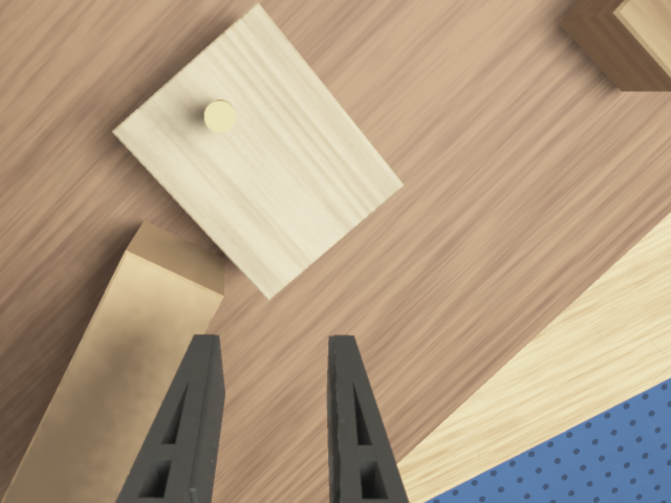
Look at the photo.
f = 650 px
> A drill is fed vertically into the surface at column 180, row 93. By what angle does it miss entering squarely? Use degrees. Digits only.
0
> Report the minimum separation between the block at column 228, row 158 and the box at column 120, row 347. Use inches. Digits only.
0.3
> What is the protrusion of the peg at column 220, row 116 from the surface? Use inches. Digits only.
1.3
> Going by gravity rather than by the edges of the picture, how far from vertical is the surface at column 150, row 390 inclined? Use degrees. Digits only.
90
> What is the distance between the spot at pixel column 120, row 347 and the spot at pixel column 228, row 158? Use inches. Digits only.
2.5
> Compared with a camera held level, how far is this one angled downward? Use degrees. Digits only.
73
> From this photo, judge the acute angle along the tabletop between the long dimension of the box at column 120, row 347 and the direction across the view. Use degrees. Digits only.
61
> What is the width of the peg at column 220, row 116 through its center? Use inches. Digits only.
0.3
